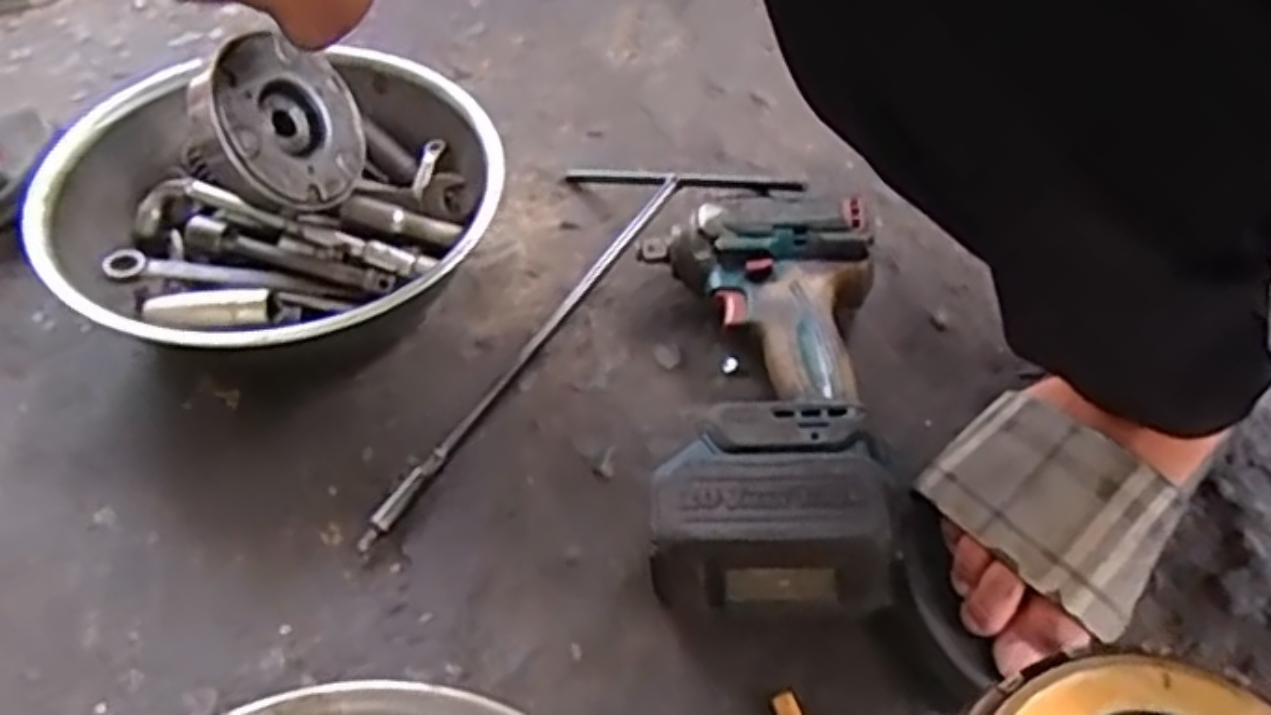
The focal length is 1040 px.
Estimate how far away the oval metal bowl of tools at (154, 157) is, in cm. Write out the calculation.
Opposite edges: (21, 220), (506, 178)
Real span across the line of sight ≈ 30.0 cm
Span in the image = √((506 - 21)² + (220 - 178)²) = 487 px
Depth = focal length · real span / span in the image = 1040 · 30.0 / 487 = 64.1 cm
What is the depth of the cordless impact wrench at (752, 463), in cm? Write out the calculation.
Opposite edges: (757, 195), (773, 604)
Real span across the line of sight ≈ 21.8 cm
Span in the image = √((773 - 757)² + (604 - 195)²) = 409 px
Depth = focal length · real span / span in the image = 1040 · 21.8 / 409 = 55.4 cm
